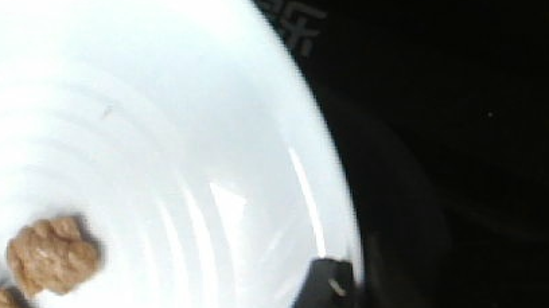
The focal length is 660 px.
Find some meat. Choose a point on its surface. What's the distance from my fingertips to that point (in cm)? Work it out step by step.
Where the fingertips would meet: at (362, 307), depth ≈ 11.7 cm
Meat: at (49, 256), depth ≈ 14.3 cm
Ahead = object depth − fingertip depth = 14.3 − 11.7 = 2.6 cm
Right of the fingertips ≈ -6.7 cm
Down from the fingertips ≈ -0.4 cm
Distance = √(ahead² + right² + down²) = √(2.6² + (-6.7)² + (-0.4)²) = 7.2 cm
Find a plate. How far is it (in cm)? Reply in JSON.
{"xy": [105, 84], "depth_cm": 14.5}
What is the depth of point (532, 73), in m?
0.181
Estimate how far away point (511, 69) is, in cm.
18.3
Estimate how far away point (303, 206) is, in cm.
12.5
